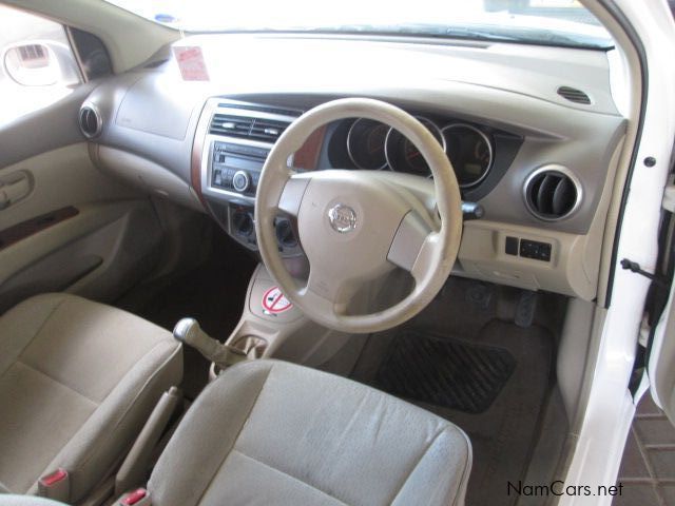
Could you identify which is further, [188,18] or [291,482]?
[188,18]

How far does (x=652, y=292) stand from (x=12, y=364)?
4.62 ft

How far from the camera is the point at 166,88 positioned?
5.42 ft

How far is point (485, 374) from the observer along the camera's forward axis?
5.64ft

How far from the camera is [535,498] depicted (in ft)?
4.82

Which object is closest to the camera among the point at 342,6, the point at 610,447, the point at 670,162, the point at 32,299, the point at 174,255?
the point at 670,162

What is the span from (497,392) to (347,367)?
0.45 m

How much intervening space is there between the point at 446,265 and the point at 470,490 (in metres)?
0.84

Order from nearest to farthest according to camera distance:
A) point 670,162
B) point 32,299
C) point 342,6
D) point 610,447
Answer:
point 670,162 < point 610,447 < point 32,299 < point 342,6

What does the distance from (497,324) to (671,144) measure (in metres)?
0.88

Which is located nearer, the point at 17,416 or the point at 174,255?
the point at 17,416

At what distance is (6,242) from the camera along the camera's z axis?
63.5 inches

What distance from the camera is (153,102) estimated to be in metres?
1.65

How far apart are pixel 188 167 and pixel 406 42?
67cm

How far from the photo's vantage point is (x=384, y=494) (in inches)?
38.8

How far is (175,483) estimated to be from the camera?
1.03 meters

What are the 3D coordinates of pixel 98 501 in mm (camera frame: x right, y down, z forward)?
(-479, 498, 1156)

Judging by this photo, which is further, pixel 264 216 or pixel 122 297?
pixel 122 297

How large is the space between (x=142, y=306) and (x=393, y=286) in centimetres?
98

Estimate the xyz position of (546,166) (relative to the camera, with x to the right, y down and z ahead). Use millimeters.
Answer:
(403, -168, 1110)

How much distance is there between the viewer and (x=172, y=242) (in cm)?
219

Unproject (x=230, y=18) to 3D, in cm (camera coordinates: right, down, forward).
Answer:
(-36, -79, 194)

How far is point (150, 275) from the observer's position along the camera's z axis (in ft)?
7.03
